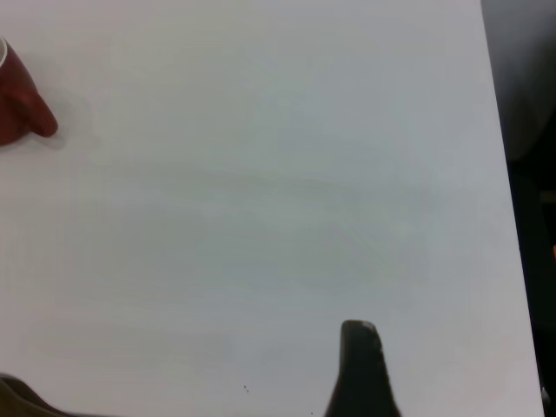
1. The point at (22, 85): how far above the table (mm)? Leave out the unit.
77
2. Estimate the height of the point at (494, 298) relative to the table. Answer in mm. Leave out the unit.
0
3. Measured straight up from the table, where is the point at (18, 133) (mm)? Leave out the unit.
15
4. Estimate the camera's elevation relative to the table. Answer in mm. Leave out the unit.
460
